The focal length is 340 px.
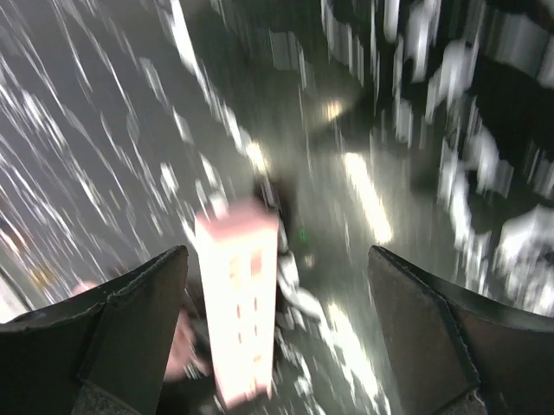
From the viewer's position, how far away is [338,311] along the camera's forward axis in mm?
228

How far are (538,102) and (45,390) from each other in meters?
0.167

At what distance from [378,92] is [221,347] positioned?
0.185 metres

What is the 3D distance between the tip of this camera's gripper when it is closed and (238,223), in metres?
0.044

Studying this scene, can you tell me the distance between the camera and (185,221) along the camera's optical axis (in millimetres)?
259

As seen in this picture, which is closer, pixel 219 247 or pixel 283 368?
pixel 219 247

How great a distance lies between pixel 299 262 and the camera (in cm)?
22.1

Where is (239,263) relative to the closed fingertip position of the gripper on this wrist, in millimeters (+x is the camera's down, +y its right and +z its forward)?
(9, -21, 38)

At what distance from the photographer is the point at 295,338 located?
267mm

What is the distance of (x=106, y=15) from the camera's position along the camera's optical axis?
0.648ft

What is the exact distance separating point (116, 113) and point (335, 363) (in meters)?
0.244

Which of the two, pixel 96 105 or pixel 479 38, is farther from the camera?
pixel 96 105

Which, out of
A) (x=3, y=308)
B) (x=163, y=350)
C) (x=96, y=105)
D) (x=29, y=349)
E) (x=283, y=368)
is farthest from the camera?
(x=3, y=308)

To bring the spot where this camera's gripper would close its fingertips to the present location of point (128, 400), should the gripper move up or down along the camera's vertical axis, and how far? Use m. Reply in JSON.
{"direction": "down", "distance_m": 0.033}

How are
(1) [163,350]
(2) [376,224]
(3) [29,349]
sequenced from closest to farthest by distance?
(3) [29,349] < (1) [163,350] < (2) [376,224]

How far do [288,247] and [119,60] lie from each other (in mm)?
159

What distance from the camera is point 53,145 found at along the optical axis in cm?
29.8

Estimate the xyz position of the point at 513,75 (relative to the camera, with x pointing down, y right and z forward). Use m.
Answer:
(-0.049, 0.084, 0.121)

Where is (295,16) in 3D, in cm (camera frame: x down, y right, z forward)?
(-8.5, 0.7, 14.7)

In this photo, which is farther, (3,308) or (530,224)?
(3,308)

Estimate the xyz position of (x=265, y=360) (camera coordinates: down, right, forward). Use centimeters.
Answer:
(11.6, -1.2, 26.2)

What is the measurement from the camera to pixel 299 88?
0.534ft

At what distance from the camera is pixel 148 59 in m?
0.198

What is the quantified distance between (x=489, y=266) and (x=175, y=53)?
19.7 cm

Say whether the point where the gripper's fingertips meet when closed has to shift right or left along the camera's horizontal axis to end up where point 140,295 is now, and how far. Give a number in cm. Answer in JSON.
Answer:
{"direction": "left", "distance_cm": 4.0}

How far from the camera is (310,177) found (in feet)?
0.607

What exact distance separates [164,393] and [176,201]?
0.515 ft
